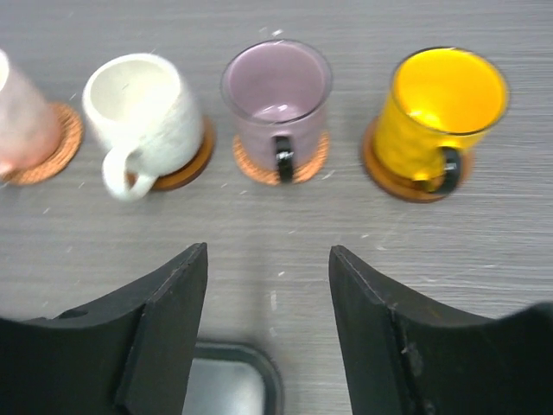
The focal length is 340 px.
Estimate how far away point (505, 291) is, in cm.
29.6
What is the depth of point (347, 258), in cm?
12.3
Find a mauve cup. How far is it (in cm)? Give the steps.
Pixel: (277, 84)
Edge pixels: (261, 42), (307, 160)
Apparent size = sqrt((307 - 261)^2 + (160 - 42)^2) = 127 px
True size ≈ 11.2 cm
Distance from the camera = focal length * true size / apparent size = 340 * 11.2 / 127 = 30.0 cm
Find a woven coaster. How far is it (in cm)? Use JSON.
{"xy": [70, 120], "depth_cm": 38.1}
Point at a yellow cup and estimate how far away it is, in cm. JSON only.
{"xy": [448, 95], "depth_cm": 30.4}
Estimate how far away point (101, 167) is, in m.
0.365
